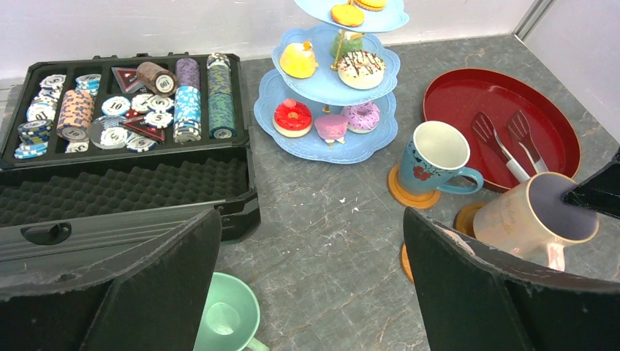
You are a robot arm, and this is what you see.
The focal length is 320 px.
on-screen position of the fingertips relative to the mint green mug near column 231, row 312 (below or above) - above
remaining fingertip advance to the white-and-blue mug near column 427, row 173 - 20 centimetres
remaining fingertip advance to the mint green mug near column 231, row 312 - 4 centimetres
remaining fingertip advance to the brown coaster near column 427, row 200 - 21 centimetres
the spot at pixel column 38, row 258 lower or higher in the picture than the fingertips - lower
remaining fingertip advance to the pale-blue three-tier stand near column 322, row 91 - 31 centimetres
